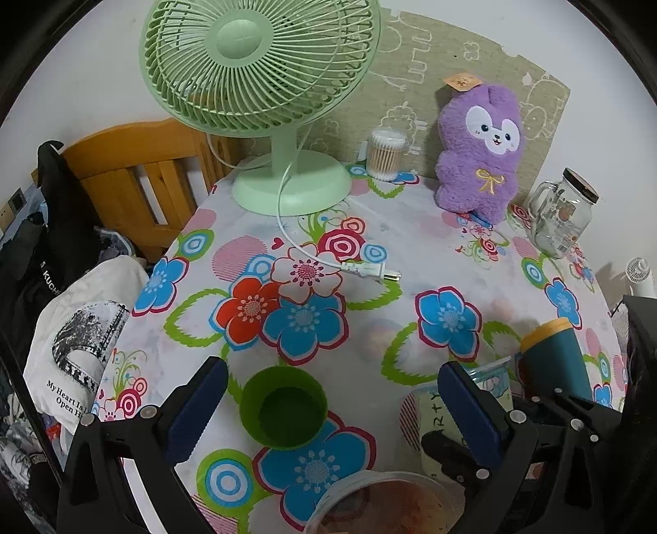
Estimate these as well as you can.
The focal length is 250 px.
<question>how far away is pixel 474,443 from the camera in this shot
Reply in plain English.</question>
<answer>The depth is 0.07 m.</answer>
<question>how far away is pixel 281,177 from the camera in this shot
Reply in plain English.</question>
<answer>The depth is 0.31 m.</answer>
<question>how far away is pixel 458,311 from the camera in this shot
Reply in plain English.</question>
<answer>The depth is 0.23 m.</answer>
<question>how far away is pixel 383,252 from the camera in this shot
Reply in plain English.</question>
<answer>The depth is 0.27 m.</answer>
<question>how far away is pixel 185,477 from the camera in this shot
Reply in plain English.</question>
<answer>The depth is 0.13 m.</answer>
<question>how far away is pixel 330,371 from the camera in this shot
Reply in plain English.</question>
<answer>The depth is 0.19 m.</answer>
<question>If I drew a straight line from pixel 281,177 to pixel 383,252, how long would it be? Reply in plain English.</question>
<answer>Approximately 0.17 m.</answer>
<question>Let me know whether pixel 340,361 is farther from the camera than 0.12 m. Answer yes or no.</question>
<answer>Yes.</answer>
